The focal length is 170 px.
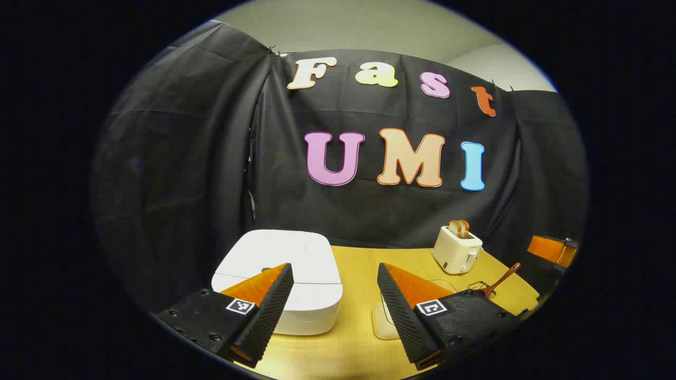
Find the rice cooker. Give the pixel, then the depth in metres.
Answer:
[308, 296], 0.204 metres

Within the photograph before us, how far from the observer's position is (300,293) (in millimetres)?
210

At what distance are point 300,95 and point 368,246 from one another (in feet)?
3.190

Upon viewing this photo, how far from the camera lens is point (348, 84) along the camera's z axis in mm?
691

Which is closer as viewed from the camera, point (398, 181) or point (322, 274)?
point (322, 274)

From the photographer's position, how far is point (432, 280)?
0.450 m

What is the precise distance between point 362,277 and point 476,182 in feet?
2.401

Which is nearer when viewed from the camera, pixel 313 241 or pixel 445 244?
pixel 313 241

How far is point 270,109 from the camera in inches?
28.83

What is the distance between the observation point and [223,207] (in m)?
0.654

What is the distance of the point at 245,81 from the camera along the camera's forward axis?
0.587m

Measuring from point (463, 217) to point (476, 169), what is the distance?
0.282 meters

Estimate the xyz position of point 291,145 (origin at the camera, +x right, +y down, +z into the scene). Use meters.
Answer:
(-0.228, -0.268, 0.782)

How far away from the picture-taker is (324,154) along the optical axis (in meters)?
0.780

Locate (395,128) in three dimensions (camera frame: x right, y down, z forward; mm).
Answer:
(264, -335, 689)

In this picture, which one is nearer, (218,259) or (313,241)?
(313,241)

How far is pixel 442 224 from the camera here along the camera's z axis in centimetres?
72.3

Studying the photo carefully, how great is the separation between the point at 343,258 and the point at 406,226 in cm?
37.5
